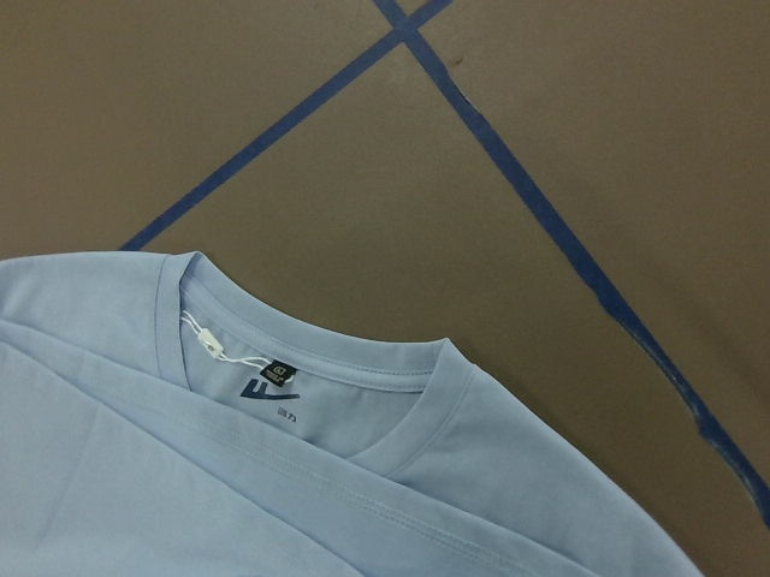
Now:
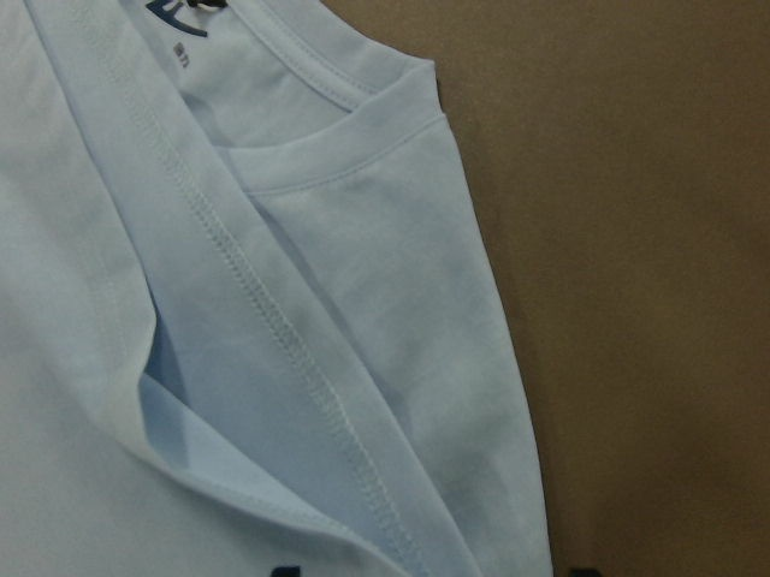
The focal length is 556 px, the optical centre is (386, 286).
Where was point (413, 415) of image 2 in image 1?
out of view
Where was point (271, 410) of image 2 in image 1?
out of view
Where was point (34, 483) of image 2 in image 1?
out of view
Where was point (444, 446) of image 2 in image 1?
out of view
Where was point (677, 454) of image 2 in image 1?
out of view
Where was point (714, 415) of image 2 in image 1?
out of view
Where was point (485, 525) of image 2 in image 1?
out of view
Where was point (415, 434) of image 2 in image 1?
out of view
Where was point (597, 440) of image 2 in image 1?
out of view
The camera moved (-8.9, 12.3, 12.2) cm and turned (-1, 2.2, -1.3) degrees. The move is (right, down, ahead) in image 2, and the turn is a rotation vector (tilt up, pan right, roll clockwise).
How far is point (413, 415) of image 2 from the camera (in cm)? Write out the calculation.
Same point in image 1: out of view, so can't triangulate
Estimated depth ~ 16.7 cm
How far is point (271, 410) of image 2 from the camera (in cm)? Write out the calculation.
Same point in image 1: out of view, so can't triangulate
Estimated depth ~ 17.9 cm
